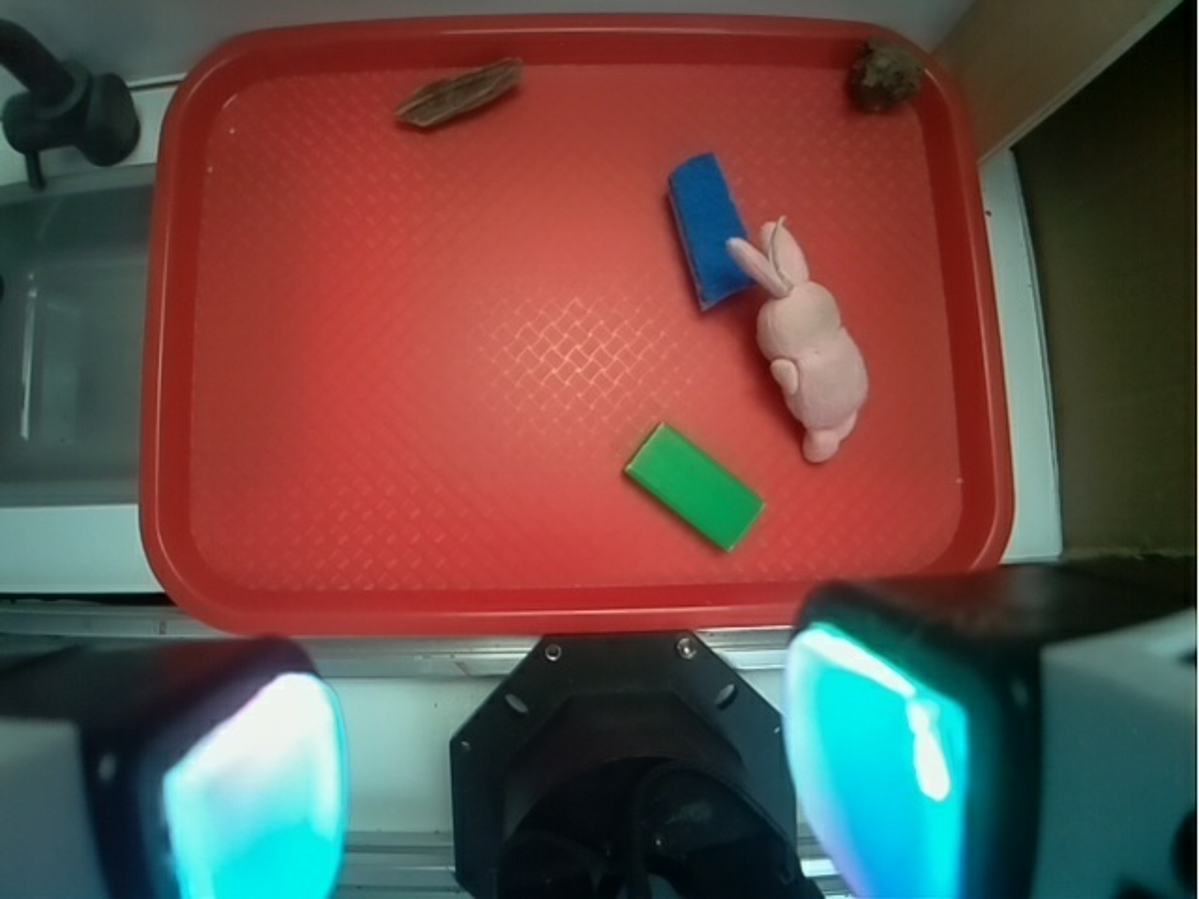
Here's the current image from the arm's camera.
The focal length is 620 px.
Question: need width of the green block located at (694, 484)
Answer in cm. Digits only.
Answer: 3.1

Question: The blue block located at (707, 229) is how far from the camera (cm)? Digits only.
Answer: 29.4

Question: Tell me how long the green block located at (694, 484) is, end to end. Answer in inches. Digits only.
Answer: 2.5

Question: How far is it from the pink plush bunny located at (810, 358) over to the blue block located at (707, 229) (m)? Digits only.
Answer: 0.080

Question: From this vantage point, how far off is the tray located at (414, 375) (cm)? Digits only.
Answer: 29.5

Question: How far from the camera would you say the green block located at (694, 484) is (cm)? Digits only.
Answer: 28.6

